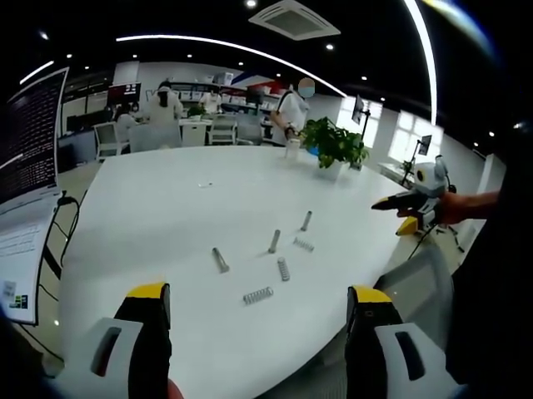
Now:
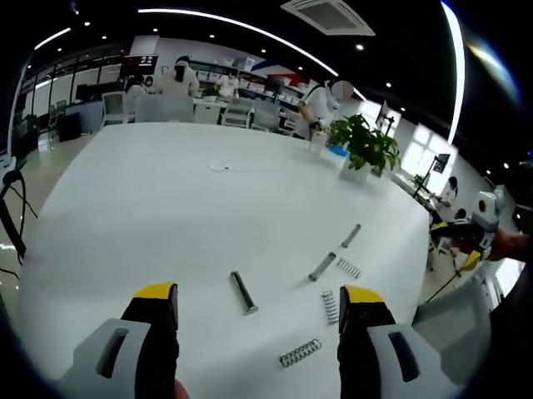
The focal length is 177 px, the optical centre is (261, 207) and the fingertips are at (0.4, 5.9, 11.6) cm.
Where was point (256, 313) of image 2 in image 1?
[229, 272]
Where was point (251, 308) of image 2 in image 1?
[225, 268]
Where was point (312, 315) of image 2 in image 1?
[269, 274]
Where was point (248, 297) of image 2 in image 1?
[223, 261]
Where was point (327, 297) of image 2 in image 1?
[282, 263]
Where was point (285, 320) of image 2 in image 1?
[248, 275]
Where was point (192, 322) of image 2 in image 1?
[185, 286]
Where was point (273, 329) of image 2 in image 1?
[240, 280]
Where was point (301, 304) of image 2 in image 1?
[261, 267]
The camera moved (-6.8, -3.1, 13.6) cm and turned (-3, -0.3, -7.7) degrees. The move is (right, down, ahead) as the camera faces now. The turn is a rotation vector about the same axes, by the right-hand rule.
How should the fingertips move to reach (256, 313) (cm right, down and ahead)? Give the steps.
In image 1: (229, 272)
Lens distortion: too large to triangulate
Depth by eye: about 18.4 cm
Right of the camera: about -0.7 cm
Down from the camera: about 12.8 cm
From the fingertips = (right, down, depth) - fingertips = (-0.7, 12.8, 18.4) - (0.4, 5.9, 11.6) = (-1.1, 6.9, 6.8) cm
Would closing now pinch that exact spot? no
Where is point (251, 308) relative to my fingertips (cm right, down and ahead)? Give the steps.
In image 1: (225, 268)
Lens distortion: too large to triangulate
Depth by eye: about 18.1 cm
Right of the camera: about -1.2 cm
Down from the camera: about 11.9 cm
From the fingertips = (right, down, depth) - fingertips = (-1.2, 11.9, 18.1) - (0.4, 5.9, 11.6) = (-1.6, 6.0, 6.5) cm
Would closing now pinch that exact spot? no
